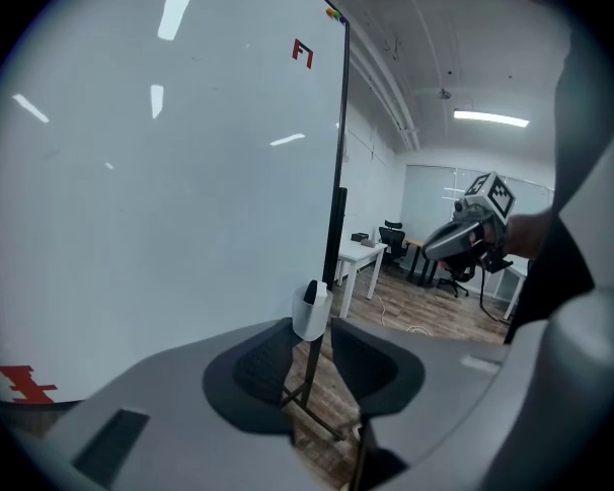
Measure how far the point near (310, 291) and the point at (336, 166) are from each other. [centimeters] -> around 27.3 centimeters
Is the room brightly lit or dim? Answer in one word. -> Bright
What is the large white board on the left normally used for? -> Writing and drawing with markers
Please tell me whether the point at (336, 166) or the point at (358, 369) is farther from the camera. -> the point at (336, 166)
What's nearer the camera in this picture, the point near (310, 291) or the point at (393, 193)? -> the point near (310, 291)
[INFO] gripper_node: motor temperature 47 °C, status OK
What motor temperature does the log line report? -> 47 °C
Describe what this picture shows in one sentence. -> A wide-angle view past dark gripper fingers shows a white cup by the edge of a large whiteboard, with desks, office chairs and a second handheld device in the room behind.
Which is closer to the camera if you compare the point near (312, 316) and the point at (335, 338)? -> the point at (335, 338)
